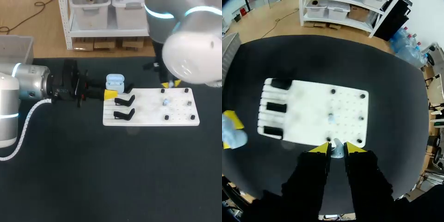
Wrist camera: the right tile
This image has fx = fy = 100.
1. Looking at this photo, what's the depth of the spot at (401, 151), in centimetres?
around 26.5 centimetres
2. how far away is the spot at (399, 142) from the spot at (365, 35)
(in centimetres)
around 164.1 centimetres
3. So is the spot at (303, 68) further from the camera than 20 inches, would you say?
no
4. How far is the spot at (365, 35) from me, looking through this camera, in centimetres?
around 118.0 centimetres
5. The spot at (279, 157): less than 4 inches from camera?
no
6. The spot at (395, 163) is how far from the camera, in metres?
around 0.259 metres
